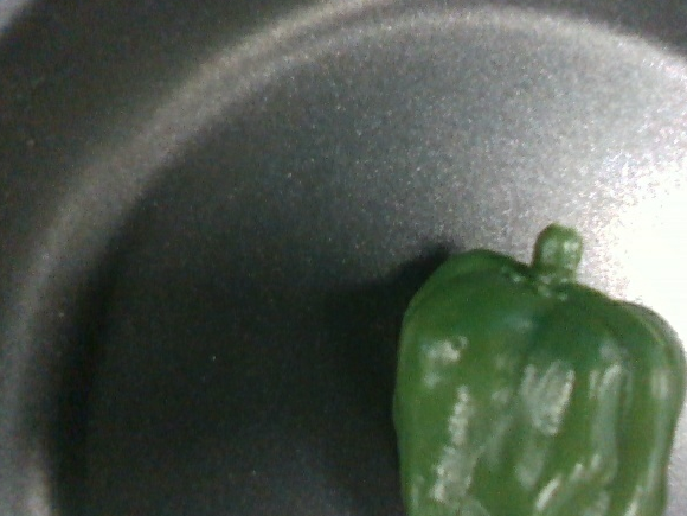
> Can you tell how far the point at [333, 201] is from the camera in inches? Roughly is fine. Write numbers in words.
six inches
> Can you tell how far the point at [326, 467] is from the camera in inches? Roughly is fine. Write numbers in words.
six inches
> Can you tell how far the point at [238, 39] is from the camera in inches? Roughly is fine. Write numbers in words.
six inches
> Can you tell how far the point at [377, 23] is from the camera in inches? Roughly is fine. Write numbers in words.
six inches
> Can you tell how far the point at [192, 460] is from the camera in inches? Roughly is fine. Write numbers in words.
six inches
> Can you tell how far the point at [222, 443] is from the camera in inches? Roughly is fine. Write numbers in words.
six inches
